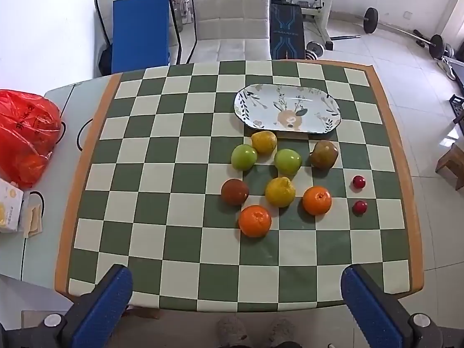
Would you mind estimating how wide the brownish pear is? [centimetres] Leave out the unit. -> 5.7
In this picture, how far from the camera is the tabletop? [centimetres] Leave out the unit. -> 55.3
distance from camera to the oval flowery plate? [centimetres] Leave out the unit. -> 62.7
